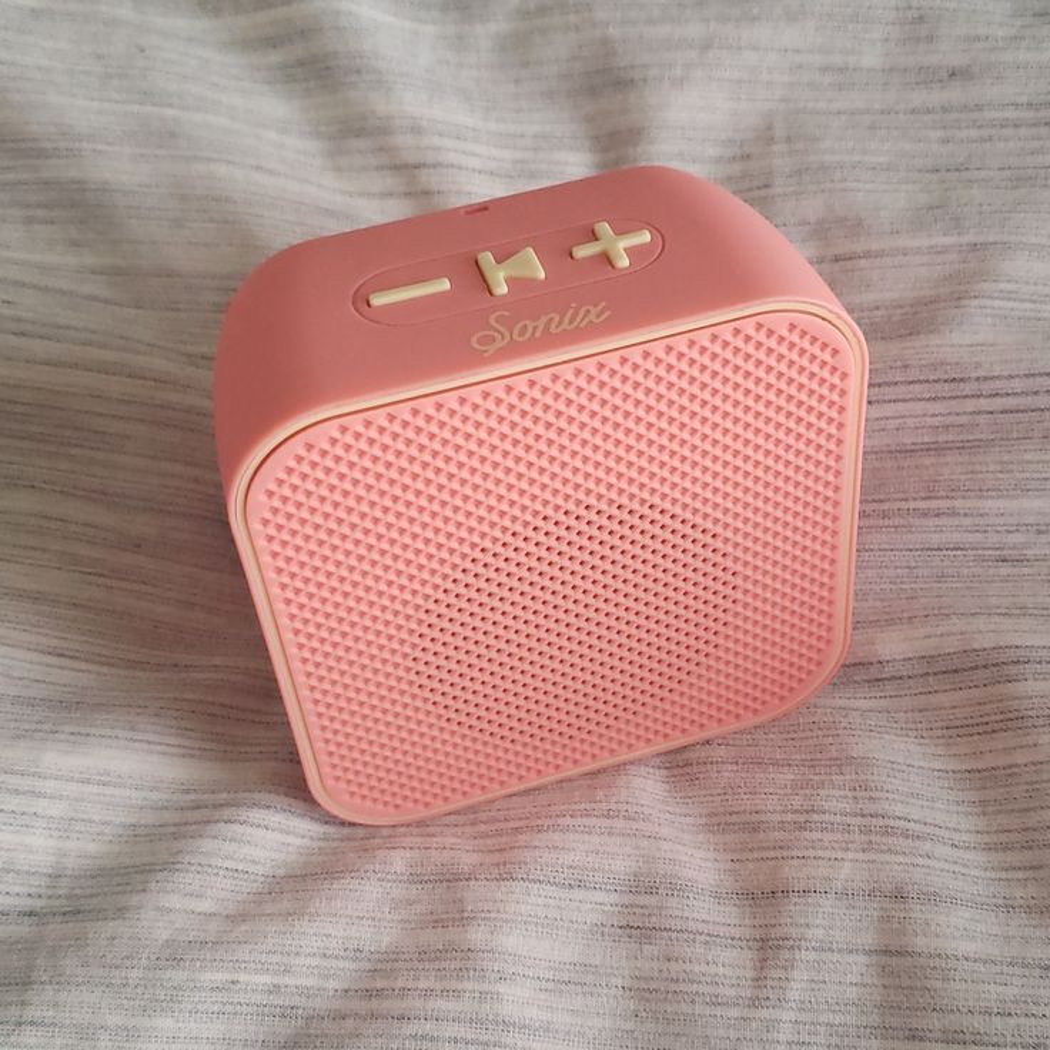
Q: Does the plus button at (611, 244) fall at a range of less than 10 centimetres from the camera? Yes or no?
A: No
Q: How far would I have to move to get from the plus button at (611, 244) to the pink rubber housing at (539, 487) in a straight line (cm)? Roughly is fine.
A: Approx. 3 centimetres
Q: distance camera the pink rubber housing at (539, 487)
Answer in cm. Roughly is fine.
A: Approx. 26 centimetres
